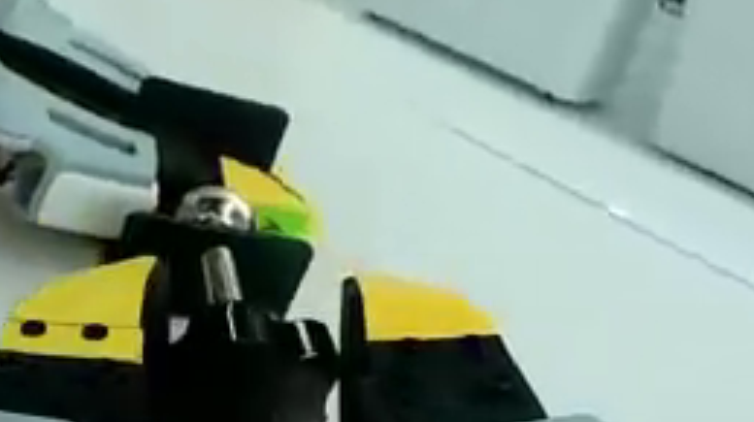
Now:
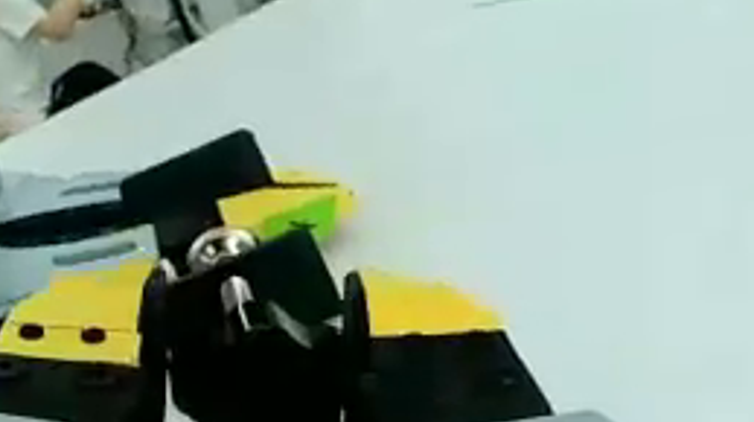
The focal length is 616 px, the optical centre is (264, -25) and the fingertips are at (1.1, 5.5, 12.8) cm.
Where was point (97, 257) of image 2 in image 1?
[96, 139]
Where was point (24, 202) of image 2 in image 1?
[33, 25]
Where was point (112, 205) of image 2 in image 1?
[121, 92]
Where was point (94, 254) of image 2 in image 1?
[93, 134]
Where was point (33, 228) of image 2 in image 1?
[35, 60]
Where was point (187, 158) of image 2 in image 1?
[225, 101]
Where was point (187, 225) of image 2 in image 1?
[186, 161]
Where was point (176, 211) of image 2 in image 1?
[180, 140]
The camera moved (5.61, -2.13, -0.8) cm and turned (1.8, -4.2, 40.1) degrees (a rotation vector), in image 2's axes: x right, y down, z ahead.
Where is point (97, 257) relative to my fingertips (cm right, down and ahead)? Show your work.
In image 1: (96, 139)
Lens distortion: too large to triangulate
Estimated depth ≈ 16.7 cm
Right of the camera ≈ -5.0 cm
Down from the camera ≈ 8.5 cm
Offset = (right, down, depth) − fingertips = (-5.0, 8.5, 16.7) − (1.1, 5.5, 12.8) = (-6.1, 3.0, 3.9) cm
Between the fingers? no
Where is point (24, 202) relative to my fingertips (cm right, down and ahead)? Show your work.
In image 1: (33, 25)
Lens distortion: too large to triangulate
Estimated depth ≈ 20.3 cm
Right of the camera ≈ -8.8 cm
Down from the camera ≈ 8.4 cm
Offset = (right, down, depth) − fingertips = (-8.8, 8.4, 20.3) − (1.1, 5.5, 12.8) = (-9.9, 2.9, 7.5) cm
Between the fingers? no
